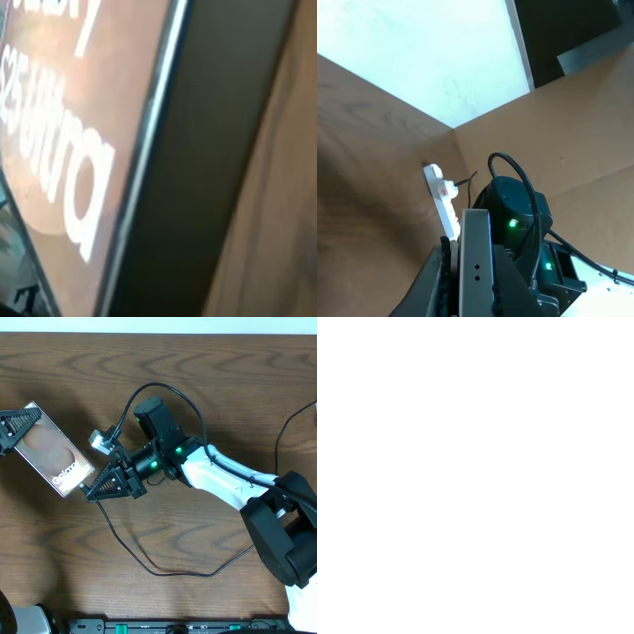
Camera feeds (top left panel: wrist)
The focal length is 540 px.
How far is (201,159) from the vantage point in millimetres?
52

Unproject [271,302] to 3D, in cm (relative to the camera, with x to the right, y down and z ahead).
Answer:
(5.7, 7.5, 29.2)

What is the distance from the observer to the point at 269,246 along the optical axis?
0.316 metres

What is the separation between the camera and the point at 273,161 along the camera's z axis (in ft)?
1.168

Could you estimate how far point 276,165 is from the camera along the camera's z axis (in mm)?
352

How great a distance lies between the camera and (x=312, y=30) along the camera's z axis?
41.1 centimetres

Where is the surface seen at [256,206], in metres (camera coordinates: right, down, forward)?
(0.057, 0.029, 0.342)

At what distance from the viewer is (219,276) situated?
327mm

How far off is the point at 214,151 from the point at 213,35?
0.035 ft

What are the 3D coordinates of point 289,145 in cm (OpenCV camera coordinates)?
(7.9, -0.8, 35.5)

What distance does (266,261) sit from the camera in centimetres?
31.1

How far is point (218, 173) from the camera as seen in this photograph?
5.3 centimetres

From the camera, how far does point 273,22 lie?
5.1 cm
